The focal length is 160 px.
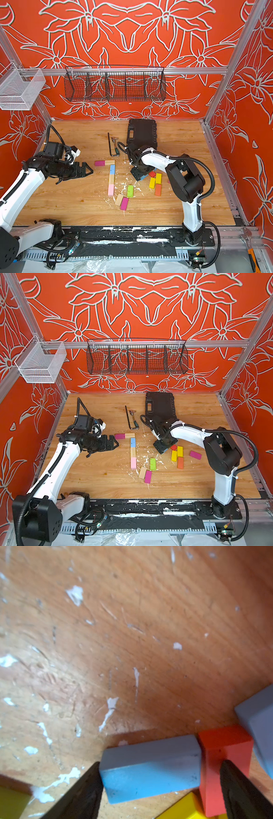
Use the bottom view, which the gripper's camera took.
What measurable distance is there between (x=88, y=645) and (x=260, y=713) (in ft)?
0.32

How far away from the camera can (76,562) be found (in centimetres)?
7.0

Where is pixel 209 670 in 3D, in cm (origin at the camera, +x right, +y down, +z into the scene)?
(4.2, -0.7, 8.3)

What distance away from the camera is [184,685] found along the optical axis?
87 mm

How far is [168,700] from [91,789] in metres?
0.06

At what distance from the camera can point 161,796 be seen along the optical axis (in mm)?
119

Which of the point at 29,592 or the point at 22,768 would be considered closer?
the point at 29,592

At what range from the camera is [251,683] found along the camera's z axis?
0.279ft

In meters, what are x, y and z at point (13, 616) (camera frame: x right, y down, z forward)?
(-0.052, -0.027, 0.078)

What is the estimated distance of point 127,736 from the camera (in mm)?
100

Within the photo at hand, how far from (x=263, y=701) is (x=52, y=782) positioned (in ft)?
0.46

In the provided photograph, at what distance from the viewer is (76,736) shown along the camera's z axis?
3.95 inches

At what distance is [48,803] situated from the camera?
0.12 meters

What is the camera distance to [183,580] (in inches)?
2.72

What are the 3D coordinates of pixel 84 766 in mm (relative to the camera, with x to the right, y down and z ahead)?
(-32, 50, 109)

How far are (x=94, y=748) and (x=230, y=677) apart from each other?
0.302ft

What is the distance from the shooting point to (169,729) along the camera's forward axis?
0.10m

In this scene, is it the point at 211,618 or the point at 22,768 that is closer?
the point at 211,618

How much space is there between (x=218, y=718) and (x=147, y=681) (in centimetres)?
5.2
